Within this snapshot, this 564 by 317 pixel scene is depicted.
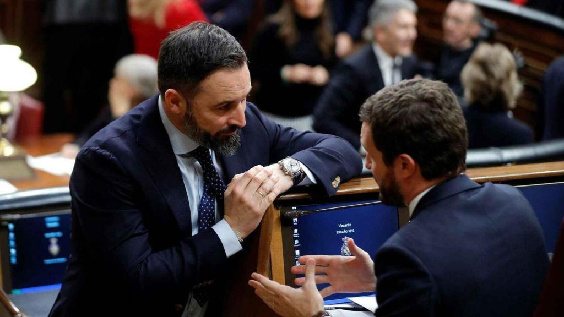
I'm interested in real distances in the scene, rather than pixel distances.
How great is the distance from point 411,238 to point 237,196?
73cm

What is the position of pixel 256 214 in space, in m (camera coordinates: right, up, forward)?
(-0.06, -0.14, 3.81)

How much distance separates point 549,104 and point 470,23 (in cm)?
242

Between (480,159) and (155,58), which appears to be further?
(155,58)

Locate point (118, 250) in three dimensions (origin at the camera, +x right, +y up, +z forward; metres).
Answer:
(-0.40, -0.23, 3.73)

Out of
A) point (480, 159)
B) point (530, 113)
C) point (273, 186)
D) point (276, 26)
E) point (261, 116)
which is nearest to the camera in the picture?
point (273, 186)

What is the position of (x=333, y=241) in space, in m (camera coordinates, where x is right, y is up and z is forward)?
(0.14, -0.22, 4.09)

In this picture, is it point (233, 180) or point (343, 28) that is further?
point (343, 28)

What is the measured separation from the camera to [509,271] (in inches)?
131

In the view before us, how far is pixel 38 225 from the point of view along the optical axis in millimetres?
4953

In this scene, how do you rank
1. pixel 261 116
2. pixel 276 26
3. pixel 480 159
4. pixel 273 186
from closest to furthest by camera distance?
pixel 273 186 → pixel 261 116 → pixel 480 159 → pixel 276 26

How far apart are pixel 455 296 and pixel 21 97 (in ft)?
25.1

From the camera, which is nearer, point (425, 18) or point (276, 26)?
point (276, 26)

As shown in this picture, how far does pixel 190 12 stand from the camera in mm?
9836

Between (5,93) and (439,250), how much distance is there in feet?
18.2

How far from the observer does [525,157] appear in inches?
249

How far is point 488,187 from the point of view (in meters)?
3.53

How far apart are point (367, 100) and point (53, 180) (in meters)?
3.95

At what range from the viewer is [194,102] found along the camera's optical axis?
3912 millimetres

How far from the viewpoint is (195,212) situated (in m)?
4.02

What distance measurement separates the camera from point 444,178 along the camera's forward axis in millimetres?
3477

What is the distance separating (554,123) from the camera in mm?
8758

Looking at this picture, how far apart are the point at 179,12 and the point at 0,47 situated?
2.06 m
